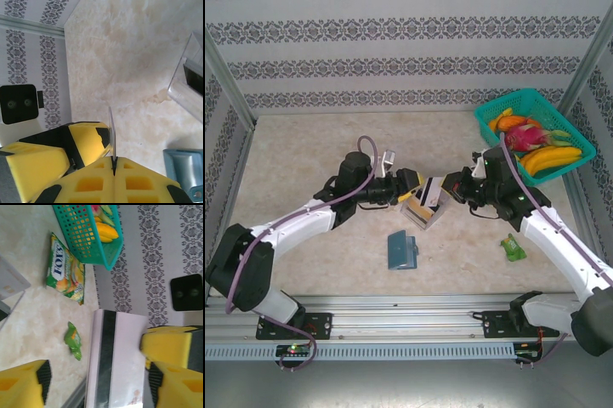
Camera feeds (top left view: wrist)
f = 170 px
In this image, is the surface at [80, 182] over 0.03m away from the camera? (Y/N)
Y.
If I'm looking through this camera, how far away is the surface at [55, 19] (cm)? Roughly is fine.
~77cm.
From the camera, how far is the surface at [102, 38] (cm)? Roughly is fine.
~52cm.
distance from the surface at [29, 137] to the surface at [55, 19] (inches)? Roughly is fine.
~28in.
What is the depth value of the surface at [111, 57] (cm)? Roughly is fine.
~48cm.
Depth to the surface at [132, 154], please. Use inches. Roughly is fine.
~16in.
